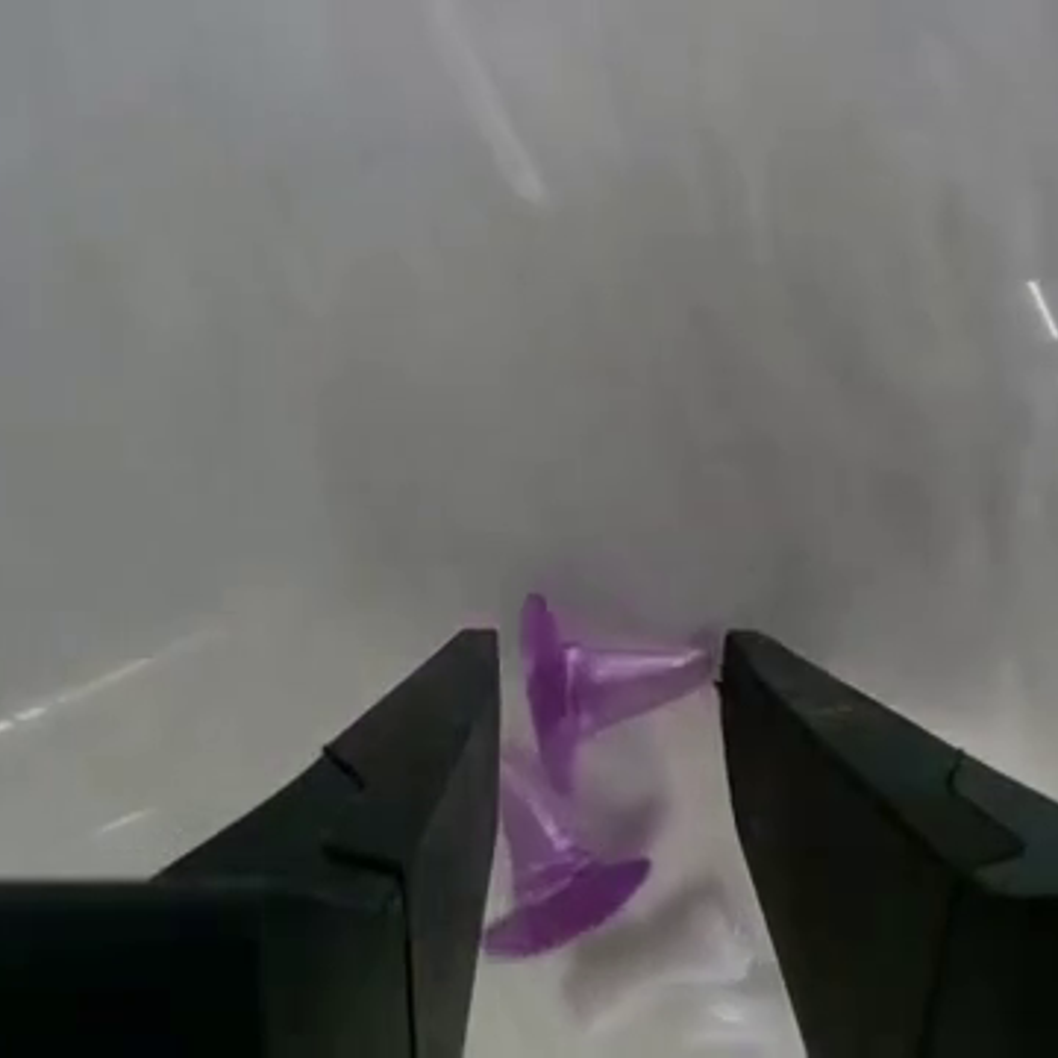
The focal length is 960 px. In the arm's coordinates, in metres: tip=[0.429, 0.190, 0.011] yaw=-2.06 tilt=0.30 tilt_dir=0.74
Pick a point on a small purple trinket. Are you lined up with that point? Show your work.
Small purple trinket: pixel (592, 683)
Where the gripper would land: (638, 673)
Error right in the image ~ -0.005 m
Error up in the image ~ -0.001 m
Image right, in the arm's axes = (cos(yaw), sin(yaw)) = (cos(-2.06), sin(-2.06)) = (-0.470, -0.883)
Image up, in the arm's axes = (-sin(yaw), cos(yaw)) = (0.883, -0.470)
Move = error right * image right + error up * image up = -0.005 * (-0.470, -0.883) + (-0.001) * (0.883, -0.470) = (0.001, 0.005) m
Goal = tip + move = (0.429, 0.190) + (0.001, 0.005) = (0.430, 0.195) m
Length of the move = sqrt(0.001**2 + 0.005**2) = 0.005 m
Lined up (within 0.02 m)? 0.005 < 0.02, so yes
